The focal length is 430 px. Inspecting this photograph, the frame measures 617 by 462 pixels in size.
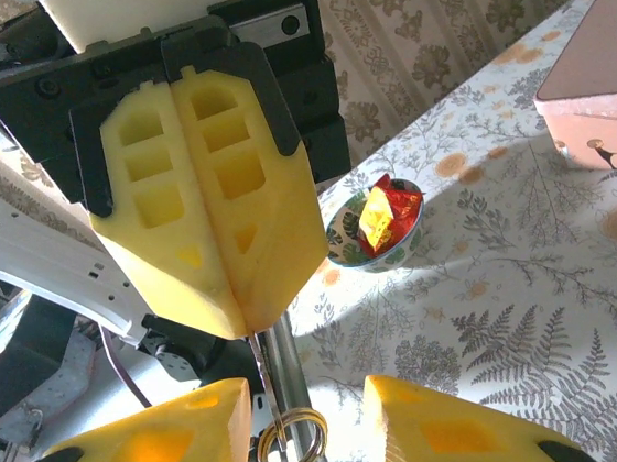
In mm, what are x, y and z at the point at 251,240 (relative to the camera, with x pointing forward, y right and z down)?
(86, -11, 2)

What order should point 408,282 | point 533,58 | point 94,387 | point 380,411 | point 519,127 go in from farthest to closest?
point 94,387
point 533,58
point 519,127
point 408,282
point 380,411

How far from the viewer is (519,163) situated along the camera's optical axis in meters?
0.453

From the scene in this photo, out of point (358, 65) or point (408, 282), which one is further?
point (358, 65)

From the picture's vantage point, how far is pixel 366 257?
0.466 m

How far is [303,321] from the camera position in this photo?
1.642 ft

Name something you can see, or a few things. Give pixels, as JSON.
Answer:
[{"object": "small brass-coloured wire ring", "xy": [290, 442]}]

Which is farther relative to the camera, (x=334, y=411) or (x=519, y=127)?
(x=519, y=127)

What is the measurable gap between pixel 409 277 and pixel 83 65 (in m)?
0.384

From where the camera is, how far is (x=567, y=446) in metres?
0.063

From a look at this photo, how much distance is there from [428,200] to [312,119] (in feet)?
1.247

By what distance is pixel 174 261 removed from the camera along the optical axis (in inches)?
3.35

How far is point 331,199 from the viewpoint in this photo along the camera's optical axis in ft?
2.065

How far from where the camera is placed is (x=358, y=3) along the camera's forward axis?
615mm

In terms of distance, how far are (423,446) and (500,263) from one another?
1.187 feet

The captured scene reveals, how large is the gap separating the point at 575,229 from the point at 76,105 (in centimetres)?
38.6

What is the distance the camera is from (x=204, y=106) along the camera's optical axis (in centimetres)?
10.3

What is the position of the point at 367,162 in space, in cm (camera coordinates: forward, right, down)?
(63.6, 8.6, -10.1)
